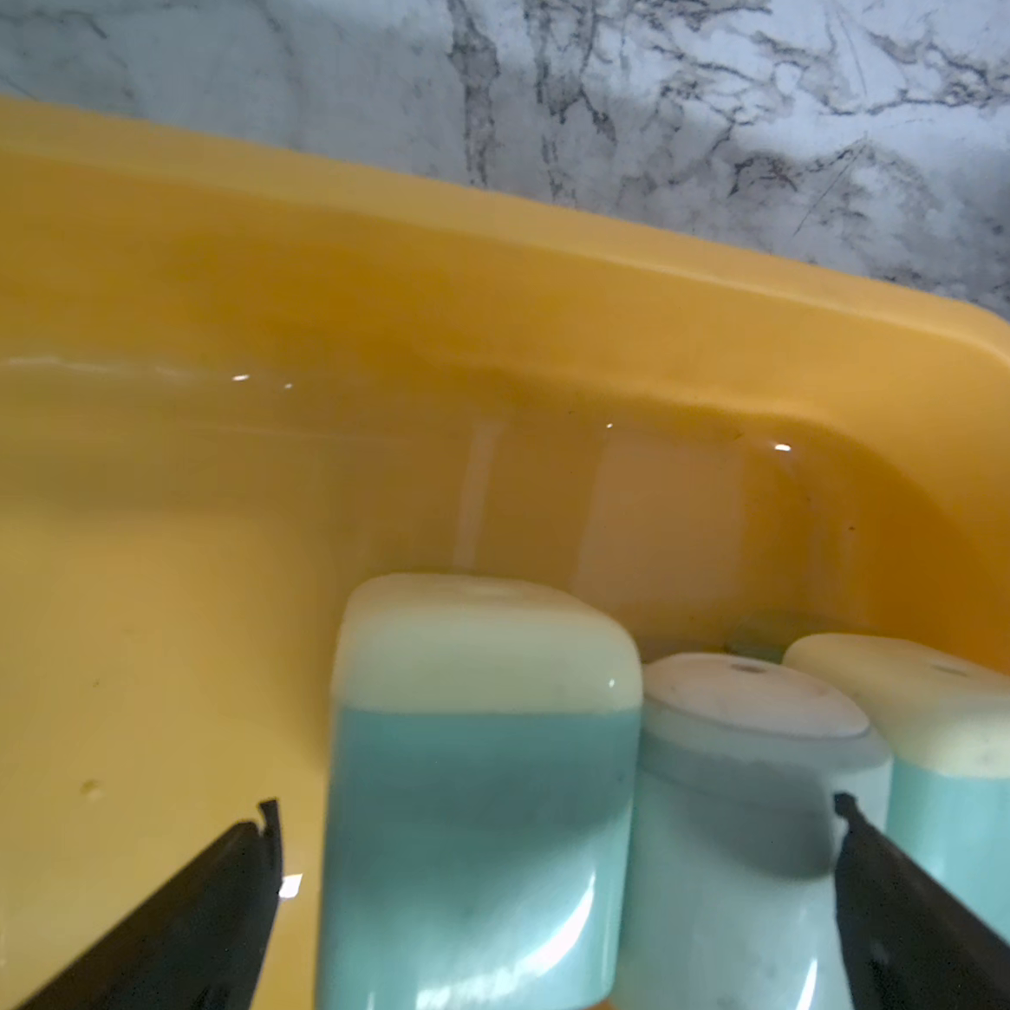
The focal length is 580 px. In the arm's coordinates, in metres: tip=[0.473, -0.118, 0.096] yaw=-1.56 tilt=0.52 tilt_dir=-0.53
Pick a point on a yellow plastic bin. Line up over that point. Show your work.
Yellow plastic bin: pixel (109, 383)
Going straight down, the gripper lands at: (540, 847)
Offset right in the picture ≈ -0.088 m
Offset up in the picture ≈ 0.082 m
Picture right, in the arm's axes = (cos(yaw), sin(yaw)) = (cos(-1.56), sin(-1.56)) = (0.011, -1.000)
Picture up, in the arm's axes = (-sin(yaw), cos(yaw)) = (1.000, 0.011)
Move = offset right × picture right + offset up × picture up = -0.088 × (0.011, -1.000) + 0.082 × (1.000, 0.011) = (0.081, 0.089) m
Target = tip + move = (0.473, -0.118) + (0.081, 0.089) = (0.554, -0.029) m
Length of the move = √(0.081² + 0.089²) = 0.120 m
Lined up already (within 0.02 m)? 0.120 ≥ 0.02, so no
